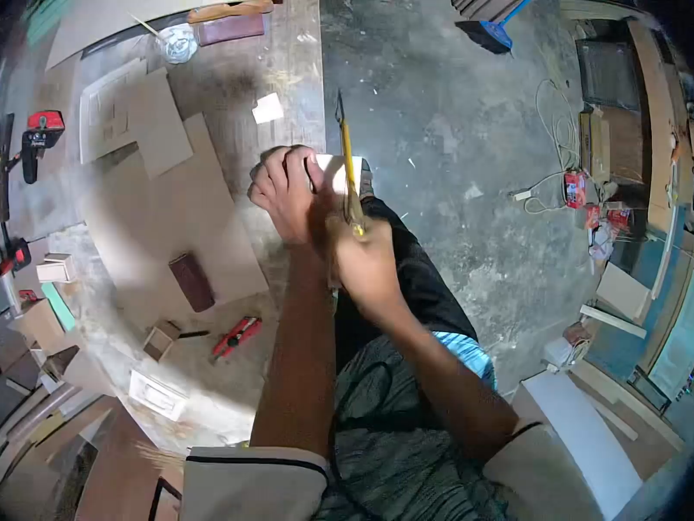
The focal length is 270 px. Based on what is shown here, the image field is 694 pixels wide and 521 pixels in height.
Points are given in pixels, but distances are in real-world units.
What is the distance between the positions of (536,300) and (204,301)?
2.06 metres

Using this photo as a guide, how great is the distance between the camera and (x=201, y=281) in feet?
1.30

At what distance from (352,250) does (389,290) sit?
0.05m

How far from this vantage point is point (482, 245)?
139.2cm

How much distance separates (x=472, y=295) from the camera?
1.47 m

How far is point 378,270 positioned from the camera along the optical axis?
10.23 inches

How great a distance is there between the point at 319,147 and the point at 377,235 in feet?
0.59

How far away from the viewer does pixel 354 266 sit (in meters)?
0.26

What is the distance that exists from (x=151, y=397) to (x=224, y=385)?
0.866ft

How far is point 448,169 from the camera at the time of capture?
1.21 metres

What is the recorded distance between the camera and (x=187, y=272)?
384mm

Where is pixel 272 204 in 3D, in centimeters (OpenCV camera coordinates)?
(-10.4, -7.9, 36.0)

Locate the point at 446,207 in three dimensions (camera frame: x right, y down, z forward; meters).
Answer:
(0.514, -0.271, 1.288)

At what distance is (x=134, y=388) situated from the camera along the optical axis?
19.18 inches

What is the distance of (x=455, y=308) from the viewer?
580 millimetres

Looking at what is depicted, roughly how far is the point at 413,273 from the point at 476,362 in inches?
10.59

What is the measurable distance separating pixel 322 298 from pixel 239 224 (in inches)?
7.33

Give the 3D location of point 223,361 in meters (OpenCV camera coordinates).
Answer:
(-0.253, 0.207, 0.478)
